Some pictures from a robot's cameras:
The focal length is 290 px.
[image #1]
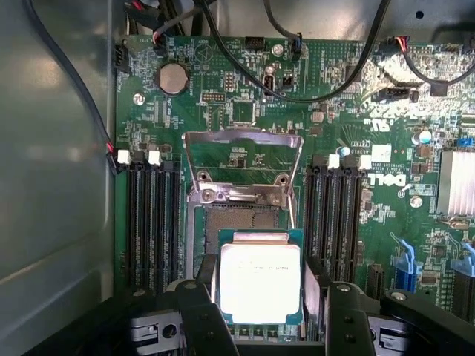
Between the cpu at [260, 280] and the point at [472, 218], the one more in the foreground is the cpu at [260, 280].
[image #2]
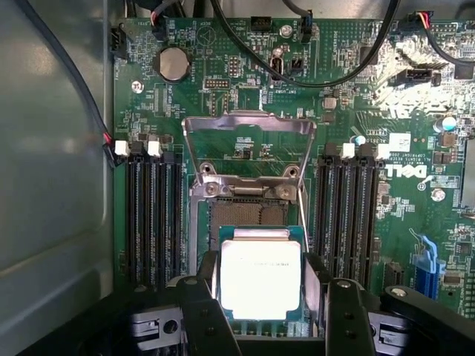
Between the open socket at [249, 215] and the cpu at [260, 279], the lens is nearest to the cpu.
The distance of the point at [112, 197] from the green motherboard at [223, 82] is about 4.2 in.
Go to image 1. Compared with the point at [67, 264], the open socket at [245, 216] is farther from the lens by 1.5 in.
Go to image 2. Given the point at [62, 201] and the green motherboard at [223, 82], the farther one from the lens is the green motherboard at [223, 82].
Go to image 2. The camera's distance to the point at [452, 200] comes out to 7.3 in.
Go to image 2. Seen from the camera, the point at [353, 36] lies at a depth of 7.2 in.
